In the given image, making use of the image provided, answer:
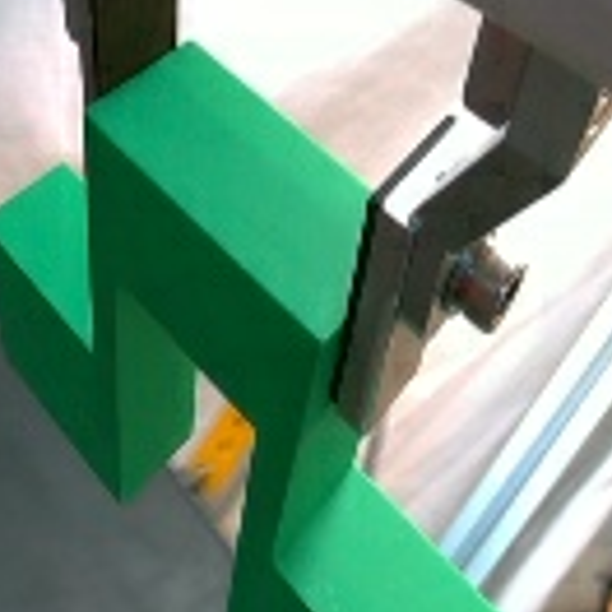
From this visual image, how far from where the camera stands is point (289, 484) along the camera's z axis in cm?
14.2

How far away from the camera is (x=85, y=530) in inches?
18.98

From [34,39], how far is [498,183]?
670 millimetres

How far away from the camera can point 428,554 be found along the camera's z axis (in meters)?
0.168

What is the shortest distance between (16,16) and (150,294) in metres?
0.632

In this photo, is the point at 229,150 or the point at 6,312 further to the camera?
the point at 6,312

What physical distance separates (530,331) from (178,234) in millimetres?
472

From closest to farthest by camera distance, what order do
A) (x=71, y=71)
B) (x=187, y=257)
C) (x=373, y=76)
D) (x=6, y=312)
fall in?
(x=187, y=257) < (x=6, y=312) < (x=373, y=76) < (x=71, y=71)

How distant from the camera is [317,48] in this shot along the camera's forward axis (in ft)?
2.064

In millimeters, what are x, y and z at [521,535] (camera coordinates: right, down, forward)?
(153, 125, 540)

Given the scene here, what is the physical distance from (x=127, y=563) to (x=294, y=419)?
0.385m

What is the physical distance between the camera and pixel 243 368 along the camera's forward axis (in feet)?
0.451

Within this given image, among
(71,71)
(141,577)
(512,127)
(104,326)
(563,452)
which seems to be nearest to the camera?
(512,127)

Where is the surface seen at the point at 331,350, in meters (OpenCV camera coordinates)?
(0.004, 0.006, 0.126)

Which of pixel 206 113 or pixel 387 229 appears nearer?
pixel 387 229

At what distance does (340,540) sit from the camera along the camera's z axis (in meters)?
0.165

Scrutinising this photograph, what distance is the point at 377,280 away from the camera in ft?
0.370

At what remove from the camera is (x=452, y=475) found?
0.570 meters

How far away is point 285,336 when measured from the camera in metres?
0.127

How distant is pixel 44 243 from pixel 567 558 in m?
0.459

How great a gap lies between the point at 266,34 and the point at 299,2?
0.033 m

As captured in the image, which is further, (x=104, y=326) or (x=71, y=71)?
(x=71, y=71)

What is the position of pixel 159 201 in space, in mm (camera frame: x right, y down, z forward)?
(-28, -15, 136)
